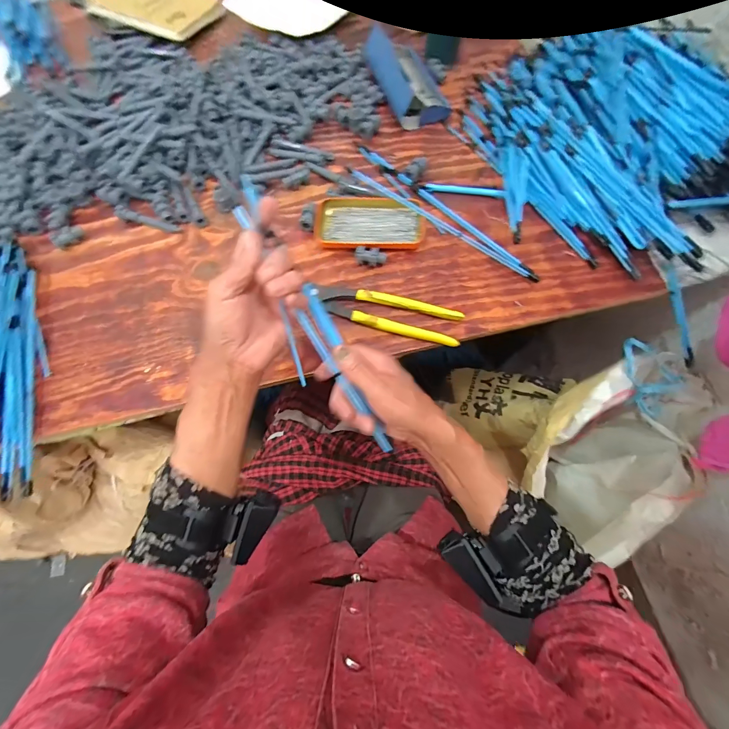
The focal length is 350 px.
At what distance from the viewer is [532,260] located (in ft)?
1.575

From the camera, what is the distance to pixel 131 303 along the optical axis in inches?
18.76

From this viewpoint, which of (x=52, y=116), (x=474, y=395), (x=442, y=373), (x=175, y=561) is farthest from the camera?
(x=442, y=373)

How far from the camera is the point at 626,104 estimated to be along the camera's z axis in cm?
48.7

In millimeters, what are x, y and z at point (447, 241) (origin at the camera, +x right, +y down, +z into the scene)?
(116, -173, 492)

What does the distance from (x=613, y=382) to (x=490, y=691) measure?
1.492ft

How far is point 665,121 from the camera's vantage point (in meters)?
0.467

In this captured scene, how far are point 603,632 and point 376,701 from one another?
0.581ft

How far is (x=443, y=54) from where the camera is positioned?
626 mm

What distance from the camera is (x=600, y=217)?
46.8 cm

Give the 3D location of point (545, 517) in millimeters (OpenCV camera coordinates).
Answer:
(173, 146, 334)

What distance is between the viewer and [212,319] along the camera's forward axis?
0.963 feet

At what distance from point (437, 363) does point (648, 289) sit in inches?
24.11

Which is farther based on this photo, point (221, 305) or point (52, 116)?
point (52, 116)

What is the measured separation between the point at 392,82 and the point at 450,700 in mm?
737

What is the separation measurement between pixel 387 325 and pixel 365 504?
337 millimetres

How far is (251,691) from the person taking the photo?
0.684 ft

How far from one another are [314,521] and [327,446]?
118 millimetres

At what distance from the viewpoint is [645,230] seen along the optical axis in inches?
17.88

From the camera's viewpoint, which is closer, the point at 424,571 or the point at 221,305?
the point at 221,305

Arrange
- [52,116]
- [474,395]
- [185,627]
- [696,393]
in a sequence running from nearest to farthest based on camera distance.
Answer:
1. [185,627]
2. [52,116]
3. [696,393]
4. [474,395]

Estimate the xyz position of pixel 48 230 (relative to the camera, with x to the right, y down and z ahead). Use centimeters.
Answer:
(-47.9, -20.3, 52.9)

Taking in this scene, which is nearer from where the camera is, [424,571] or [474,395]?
[424,571]
